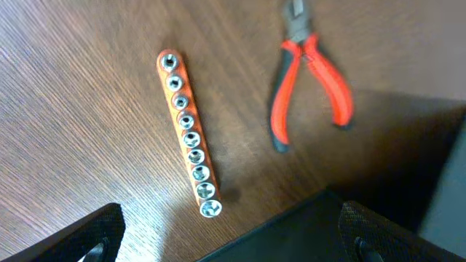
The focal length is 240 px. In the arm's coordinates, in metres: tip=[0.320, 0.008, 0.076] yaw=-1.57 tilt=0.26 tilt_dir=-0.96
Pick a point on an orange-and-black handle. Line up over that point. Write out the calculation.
Orange-and-black handle: pixel (290, 46)
Where the gripper would land: (207, 141)
Offset right in the picture ~ 0.058 m
Offset up in the picture ~ 0.067 m
Picture right, in the arm's axes = (cos(yaw), sin(yaw)) = (cos(-1.57), sin(-1.57)) = (0.001, -1.000)
Picture up, in the arm's axes = (-sin(yaw), cos(yaw)) = (1.000, 0.001)
Move = offset right * picture right + offset up * picture up = 0.058 * (0.001, -1.000) + 0.067 * (1.000, 0.001) = (0.067, -0.058) m
Target = tip + move = (0.320, 0.008) + (0.067, -0.058) = (0.387, -0.050) m
Distance to move = sqrt(0.067**2 + (-0.058)**2) = 0.089 m
Lined up already (within 0.02 m)? 0.089 >= 0.02, so no
